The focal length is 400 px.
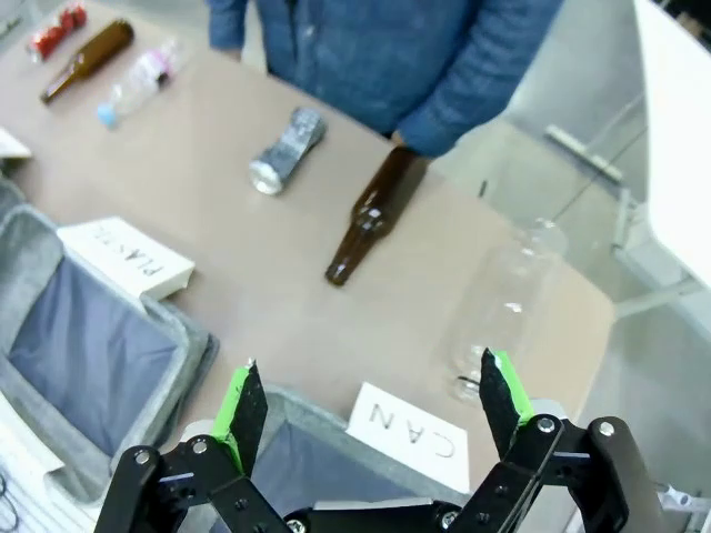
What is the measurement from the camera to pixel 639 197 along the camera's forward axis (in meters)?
1.67

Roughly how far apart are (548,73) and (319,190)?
5.286ft

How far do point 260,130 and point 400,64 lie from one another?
0.21m

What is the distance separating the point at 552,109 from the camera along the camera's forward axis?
1.68 meters

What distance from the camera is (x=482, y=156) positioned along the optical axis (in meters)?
1.64

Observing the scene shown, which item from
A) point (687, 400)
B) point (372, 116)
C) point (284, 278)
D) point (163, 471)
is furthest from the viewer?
point (687, 400)

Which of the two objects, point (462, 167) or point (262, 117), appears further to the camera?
point (462, 167)

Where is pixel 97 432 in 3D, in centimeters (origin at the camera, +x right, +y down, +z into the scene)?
(-29.0, 17.8, 36.7)

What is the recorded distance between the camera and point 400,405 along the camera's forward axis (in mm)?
400

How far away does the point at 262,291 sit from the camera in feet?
1.49

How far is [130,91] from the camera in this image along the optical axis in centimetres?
47.0

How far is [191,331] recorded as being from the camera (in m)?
0.38

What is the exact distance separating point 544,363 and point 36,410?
0.64 m

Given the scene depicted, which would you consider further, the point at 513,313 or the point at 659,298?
the point at 659,298

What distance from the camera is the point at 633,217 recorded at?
64.32 inches

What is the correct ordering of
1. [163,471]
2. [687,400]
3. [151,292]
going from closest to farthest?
[163,471], [151,292], [687,400]

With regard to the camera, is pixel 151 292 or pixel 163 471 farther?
pixel 151 292

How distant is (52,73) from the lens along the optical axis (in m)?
0.50

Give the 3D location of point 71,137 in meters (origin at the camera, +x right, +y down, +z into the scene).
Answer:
(-0.421, -0.204, 0.473)

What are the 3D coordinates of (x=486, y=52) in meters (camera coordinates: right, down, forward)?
(0.156, -0.266, 0.418)

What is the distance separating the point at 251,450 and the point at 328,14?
1.646ft

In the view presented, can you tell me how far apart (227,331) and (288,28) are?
0.42 m

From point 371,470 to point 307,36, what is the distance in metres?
0.55
